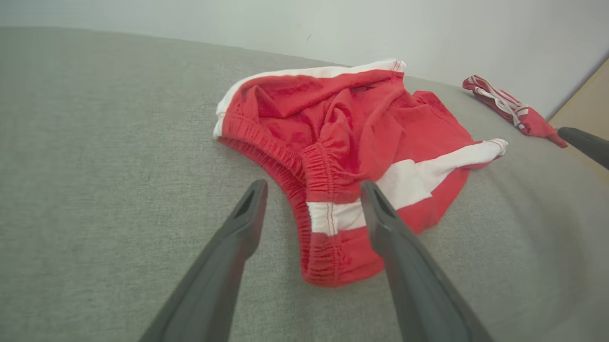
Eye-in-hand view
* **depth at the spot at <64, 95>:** 0.195 m.
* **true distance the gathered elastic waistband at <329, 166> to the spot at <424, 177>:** 0.133 m.
